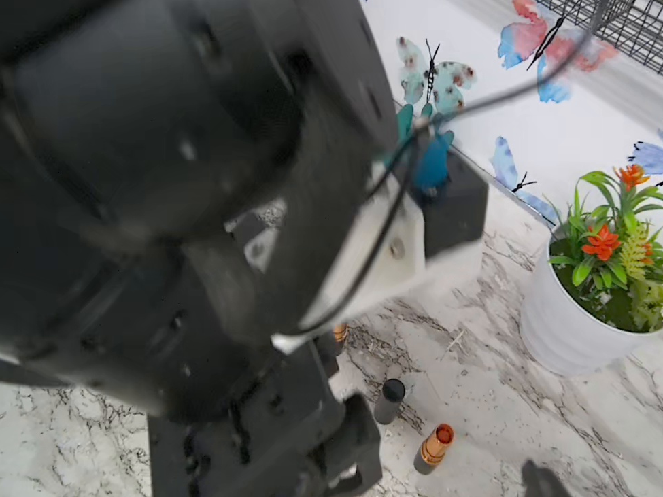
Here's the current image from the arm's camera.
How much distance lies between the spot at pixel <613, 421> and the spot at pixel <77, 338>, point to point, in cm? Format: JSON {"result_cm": 48.1}
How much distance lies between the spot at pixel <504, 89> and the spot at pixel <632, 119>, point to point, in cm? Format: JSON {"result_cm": 17.0}
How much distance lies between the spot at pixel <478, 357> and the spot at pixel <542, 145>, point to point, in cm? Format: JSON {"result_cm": 29.8}
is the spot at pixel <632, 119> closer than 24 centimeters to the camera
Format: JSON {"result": false}
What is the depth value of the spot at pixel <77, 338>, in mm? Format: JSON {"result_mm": 110}
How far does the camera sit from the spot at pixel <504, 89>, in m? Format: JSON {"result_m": 0.587}
